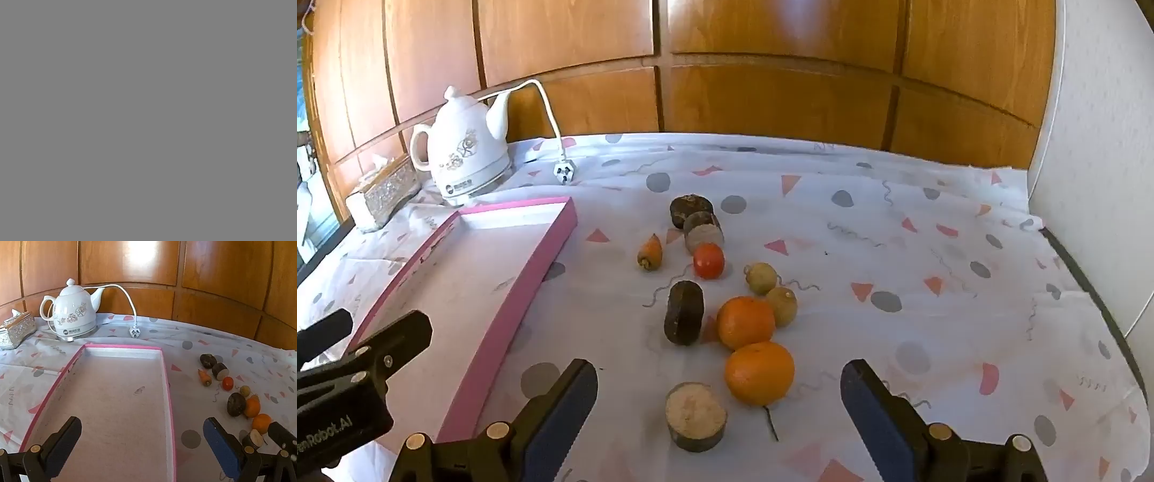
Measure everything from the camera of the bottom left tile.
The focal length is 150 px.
Tell me the distance between the camera and the white floral electric kettle at <73, 314>. [centimeters] Answer in a sentence.
The estimated depth of the white floral electric kettle at <73, 314> from the camera is 37.3 centimeters.
Tell me the distance between the camera and the pink-rimmed shallow tray at <147, 383>. [centimeters] Answer in a sentence.
The estimated depth of the pink-rimmed shallow tray at <147, 383> from the camera is 26.8 centimeters.
Tell me the distance between the camera and the loose plug at <134, 332>. [centimeters] Answer in a sentence.
The estimated depth of the loose plug at <134, 332> from the camera is 43.6 centimeters.
